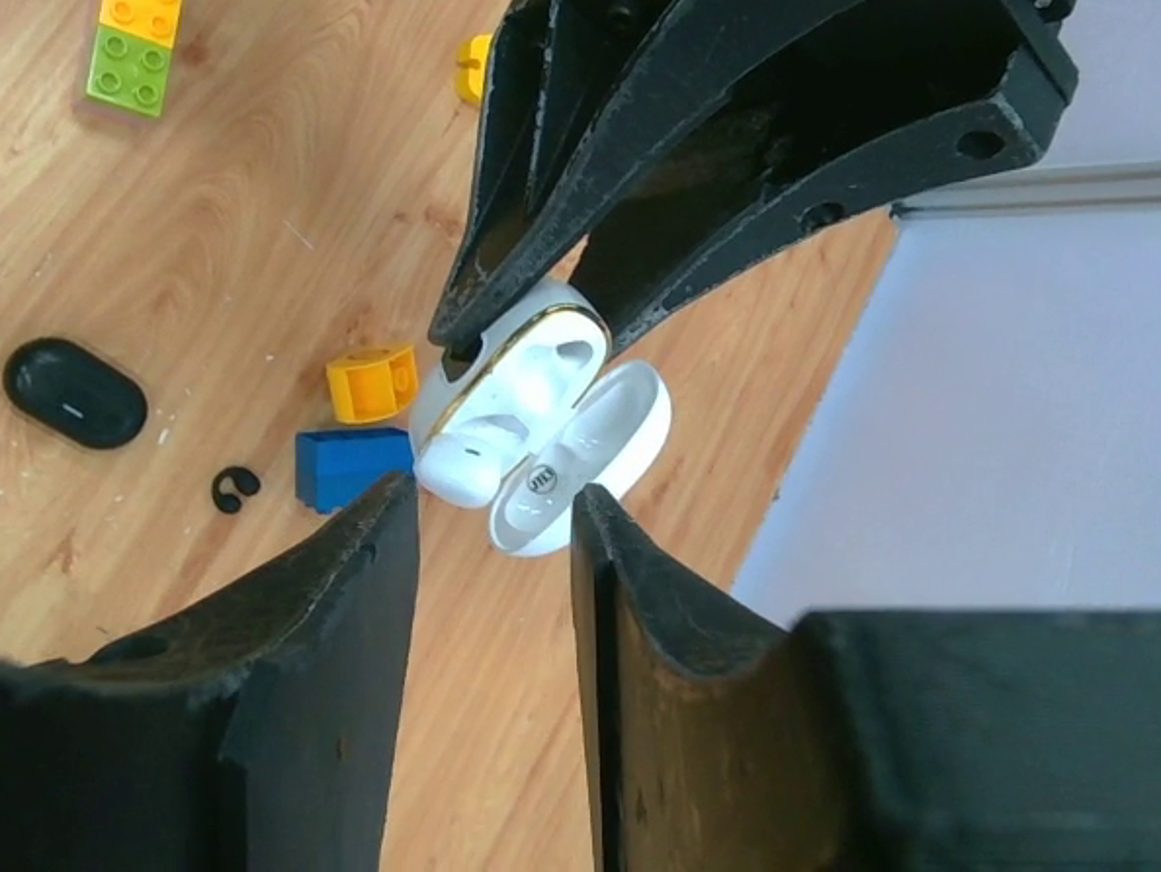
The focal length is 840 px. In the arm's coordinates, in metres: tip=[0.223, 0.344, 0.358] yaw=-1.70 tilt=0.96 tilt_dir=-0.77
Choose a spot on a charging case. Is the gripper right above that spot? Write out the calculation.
Charging case: at (530, 431)
Going straight down, the gripper lands at: (81, 356)
Error right in the picture ~ 0.029 m
Error up in the picture ~ 0.005 m (measured parallel to the ground, though from here the point appears below the landing spot)
Picture right, in the arm's axes = (cos(yaw), sin(yaw)) = (cos(-1.70), sin(-1.70)) = (-0.129, -0.992)
Picture up, in the arm's axes = (-sin(yaw), cos(yaw)) = (0.992, -0.129)
Move = error right * picture right + error up * picture up = 0.029 * (-0.129, -0.992) + 0.005 * (0.992, -0.129) = (0.001, -0.029) m
Target = tip + move = (0.223, 0.344) + (0.001, -0.029) = (0.224, 0.315) m
Distance to move = sqrt(0.001**2 + (-0.029)**2) = 0.029 m
Lined up (within 0.02 m)? 0.029 >= 0.02, so no
